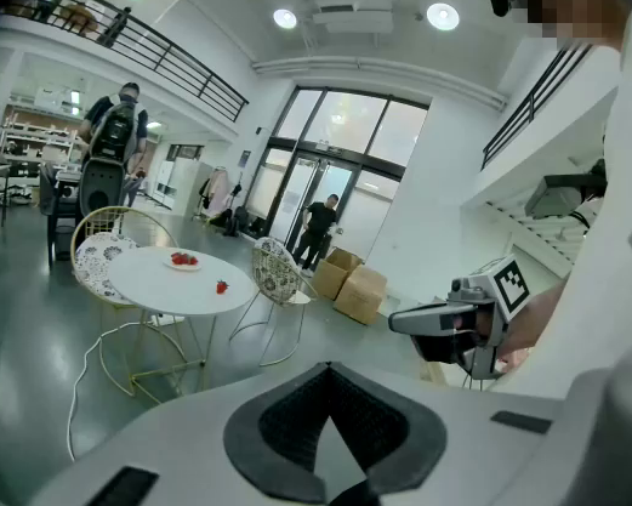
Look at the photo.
Input: Quick one: how much further out is the point at (295, 238) than the point at (262, 242)? [metres]
Output: about 3.10 metres
Input: Quick one: the point at (396, 290) nearer the lens than the point at (325, 131)? (Y/N)
Output: Y
Input: how far the point at (295, 238) from the point at (218, 181)
[metres]
Output: about 2.25 metres
Input: Assess if the point at (280, 365) is at a larger distance from the camera than the point at (203, 172). (Y/N)
Output: N
Input: What's the distance to the point at (218, 181) from the camera position? [metres]
Output: about 3.92 metres
Input: how far away is the point at (325, 131) from the point at (396, 290)
[metres]
Output: about 3.85 metres
